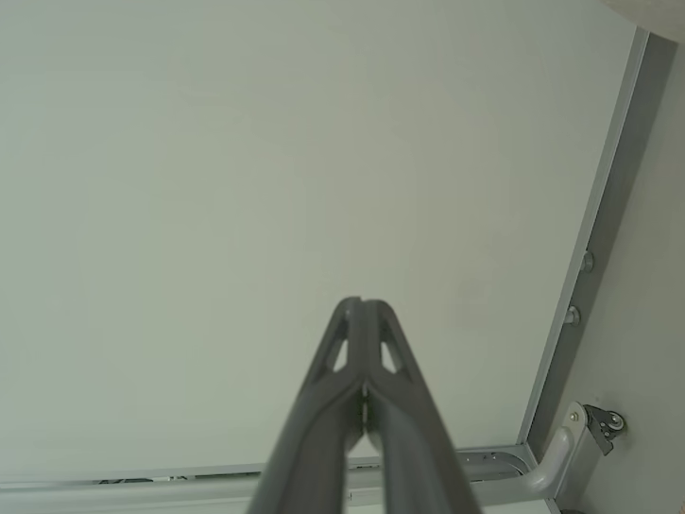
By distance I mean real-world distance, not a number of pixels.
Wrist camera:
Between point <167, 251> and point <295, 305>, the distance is 8.0 inches.
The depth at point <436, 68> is 22.9 inches.
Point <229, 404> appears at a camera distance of 31.7 inches.
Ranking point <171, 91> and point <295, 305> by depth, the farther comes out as point <295, 305>.
